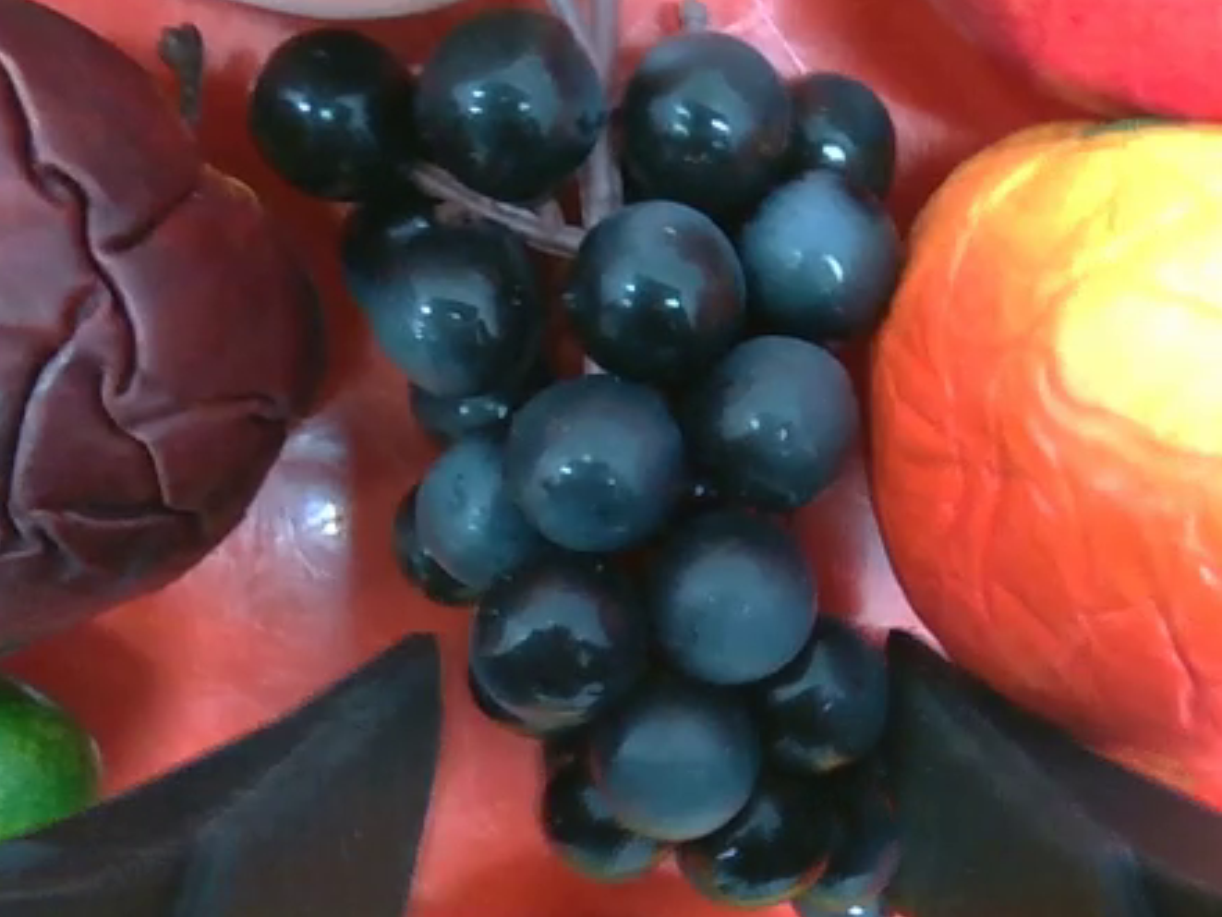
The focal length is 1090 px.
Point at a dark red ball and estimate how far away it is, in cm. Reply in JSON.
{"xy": [4, 314], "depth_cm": 8.6}
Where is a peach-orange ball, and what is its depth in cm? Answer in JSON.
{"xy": [1195, 480], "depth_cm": 8.6}
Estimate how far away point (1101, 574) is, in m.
0.092
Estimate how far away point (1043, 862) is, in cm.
8.3
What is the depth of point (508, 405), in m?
0.122
